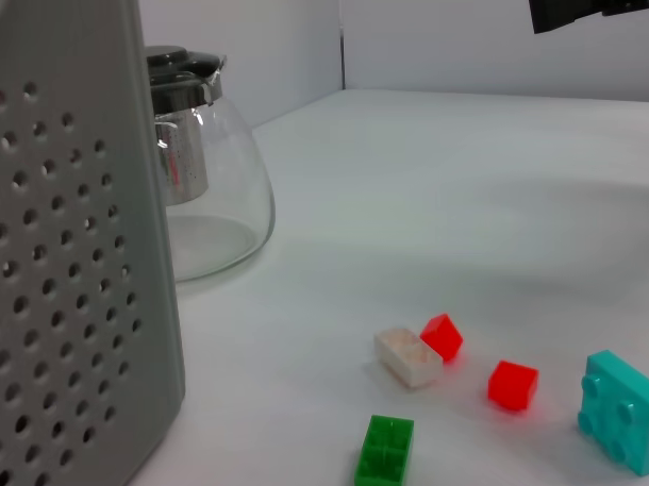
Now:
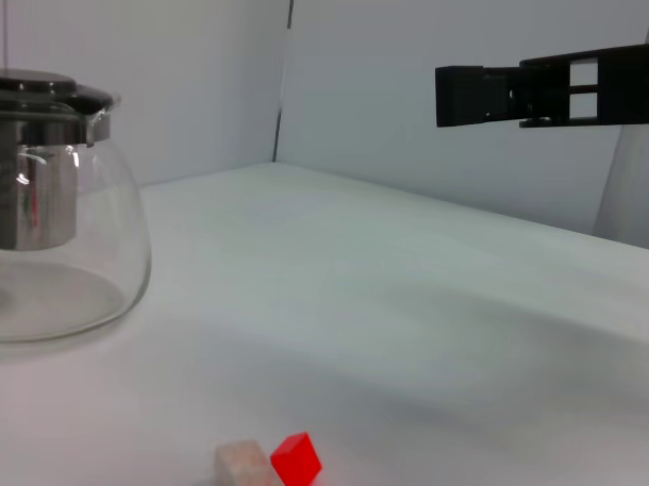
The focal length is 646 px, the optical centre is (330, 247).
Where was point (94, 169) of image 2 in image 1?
[215, 125]
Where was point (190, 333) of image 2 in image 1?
[320, 253]
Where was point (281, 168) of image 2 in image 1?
[354, 94]
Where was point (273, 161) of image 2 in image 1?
[344, 88]
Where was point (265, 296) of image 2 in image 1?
[373, 212]
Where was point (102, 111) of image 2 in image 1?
[217, 71]
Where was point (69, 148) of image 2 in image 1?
[193, 110]
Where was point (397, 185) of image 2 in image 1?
[470, 87]
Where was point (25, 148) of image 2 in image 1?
[158, 117]
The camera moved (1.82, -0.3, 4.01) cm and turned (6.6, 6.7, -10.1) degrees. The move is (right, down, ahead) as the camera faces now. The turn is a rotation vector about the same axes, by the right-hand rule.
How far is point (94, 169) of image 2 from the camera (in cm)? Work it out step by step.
Same point in image 1: (215, 125)
Lens distortion: small
Without the rotation = (215, 125) rotated by (-6.6, -6.7, 10.1) degrees = (155, 173)
Parallax in x = 155 - 94 = 61 px
Pixels from centre = 155 - 330 = -175 px
Depth = (focal length * move right - pixels from centre * move ahead) / parallax = (646 * 1.82 - (-175) * 4.01) / 61 = (1175.72 - (-701.75)) / 61 = 1877.47 / 61 = 30.8 cm
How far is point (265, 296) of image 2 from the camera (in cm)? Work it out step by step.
Same point in image 1: (373, 212)
Lens distortion: small
Without the rotation = (373, 212) rotated by (-6.6, -6.7, 10.1) degrees = (297, 288)
Parallax in x = 297 - 265 = 32 px
Pixels from centre = 297 - 330 = -33 px
Depth = (focal length * move right - pixels from centre * move ahead) / parallax = (646 * 1.82 - (-33) * 4.01) / 32 = (1175.72 - (-132.33)) / 32 = 1308.05 / 32 = 40.9 cm
